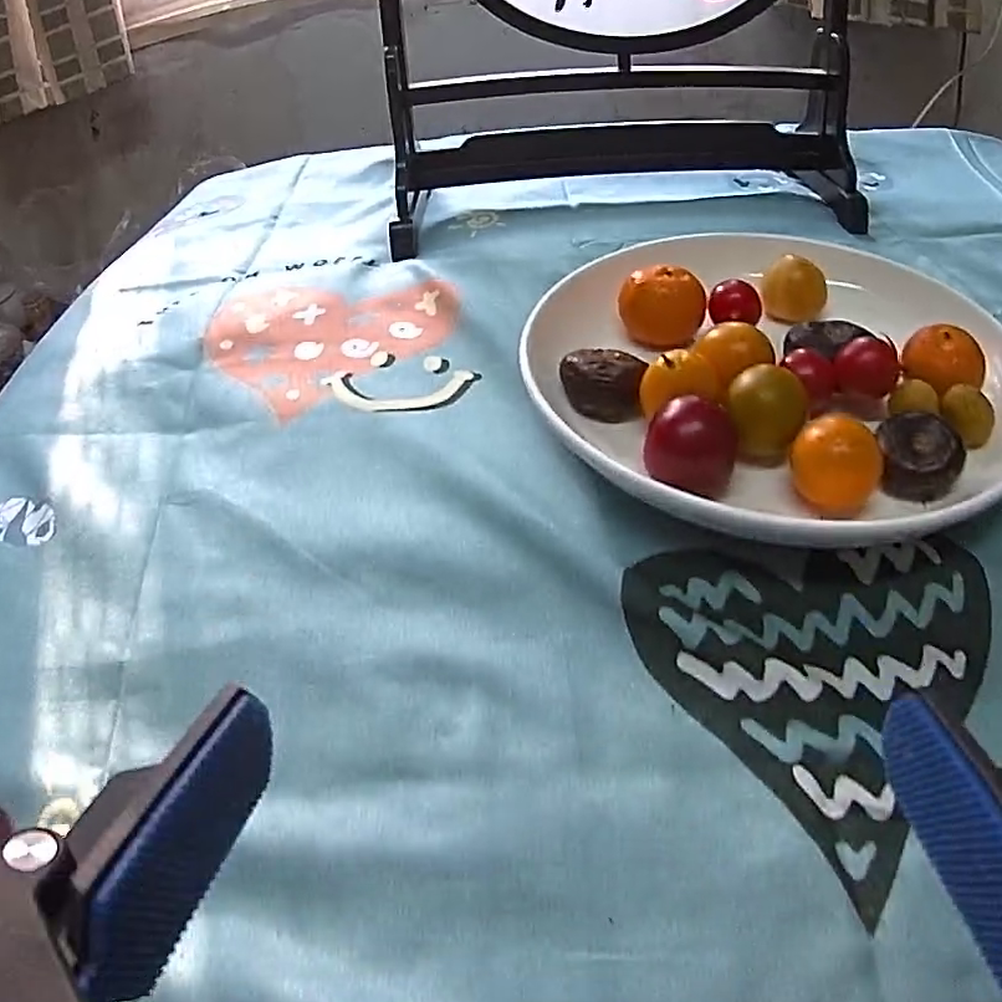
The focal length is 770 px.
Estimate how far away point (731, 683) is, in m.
0.252
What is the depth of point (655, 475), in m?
0.301
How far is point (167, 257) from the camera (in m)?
0.532
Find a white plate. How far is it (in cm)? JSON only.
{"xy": [882, 294], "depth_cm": 42.3}
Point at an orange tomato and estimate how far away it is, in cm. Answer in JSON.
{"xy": [660, 305], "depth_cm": 38.5}
